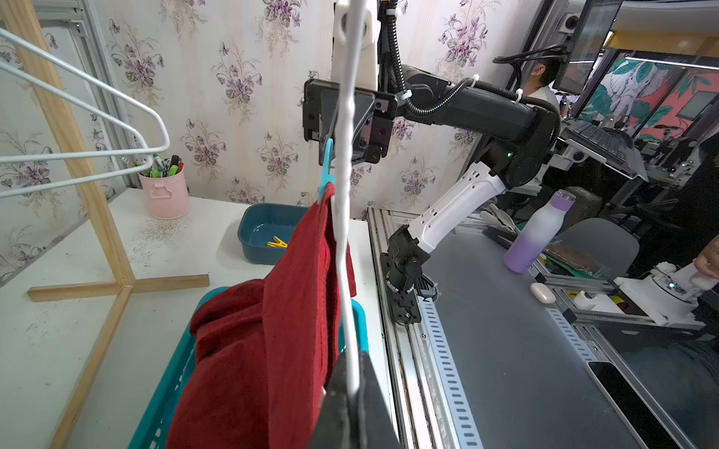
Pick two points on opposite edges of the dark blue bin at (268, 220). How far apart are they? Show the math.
Actual size ~ 17.0 cm
Edge pixels: (249, 261), (280, 204)
Size in pixels = sqrt((280 - 249)**2 + (261 - 204)**2) = 65 px
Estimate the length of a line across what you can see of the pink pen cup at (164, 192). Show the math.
Actual size ~ 10.8 cm
Edge pixels: (162, 177), (169, 219)
Size in pixels = sqrt((169 - 162)**2 + (219 - 177)**2) = 43 px
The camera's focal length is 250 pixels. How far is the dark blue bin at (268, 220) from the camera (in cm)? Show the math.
Depth = focal length * actual size / size in pixels = 250 * 17.0 / 65 = 65.4 cm
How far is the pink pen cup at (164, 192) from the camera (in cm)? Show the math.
Depth = focal length * actual size / size in pixels = 250 * 10.8 / 43 = 62.8 cm
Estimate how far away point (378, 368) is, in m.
0.477
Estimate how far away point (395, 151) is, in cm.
78.5
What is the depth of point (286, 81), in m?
0.662
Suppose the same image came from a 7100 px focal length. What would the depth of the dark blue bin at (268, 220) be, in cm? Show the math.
Depth = focal length * actual size / size in pixels = 7100 * 17.0 / 65 = 1856.9 cm
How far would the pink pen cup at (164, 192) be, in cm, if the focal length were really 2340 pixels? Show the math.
Depth = focal length * actual size / size in pixels = 2340 * 10.8 / 43 = 587.7 cm
